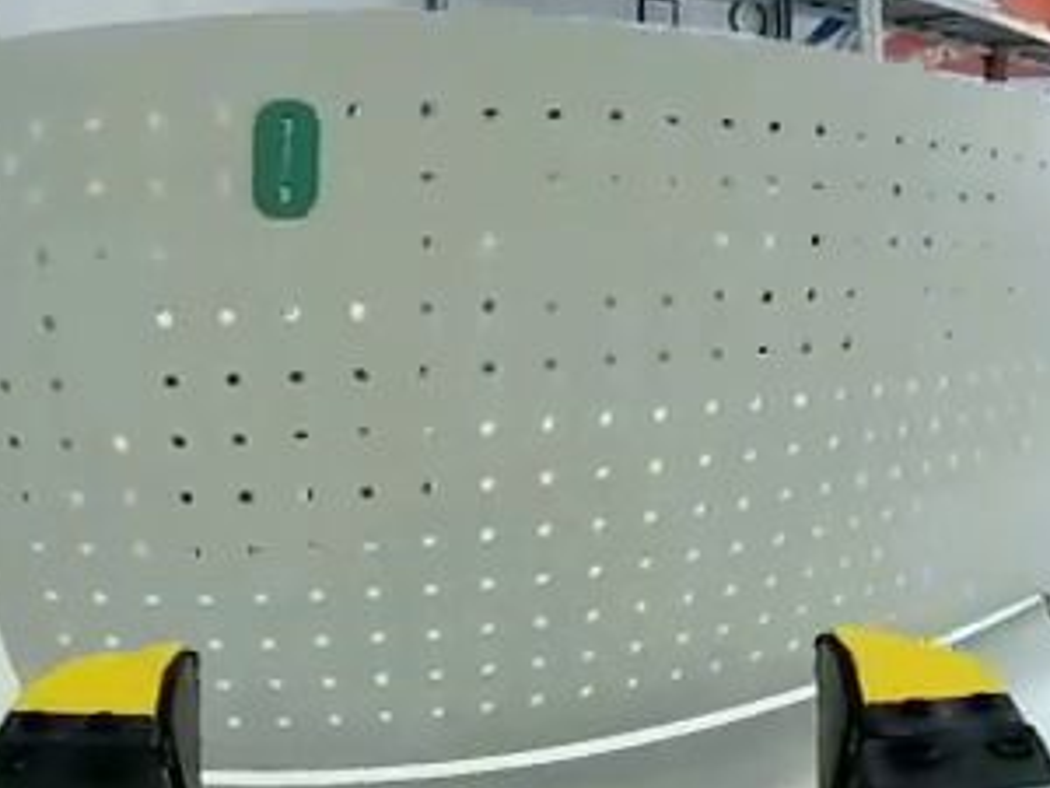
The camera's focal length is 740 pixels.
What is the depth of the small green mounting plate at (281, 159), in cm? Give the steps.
Real size ≈ 4.5 cm
Edge pixels: (287, 99), (287, 218)
Size in pixels = 218 − 99 = 119 px
Distance = focal length × real size / size in pixels = 740 × 4.5 / 119 = 28.0 cm
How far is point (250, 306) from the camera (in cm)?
27.6
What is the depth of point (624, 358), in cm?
31.2
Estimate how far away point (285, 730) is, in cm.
31.6
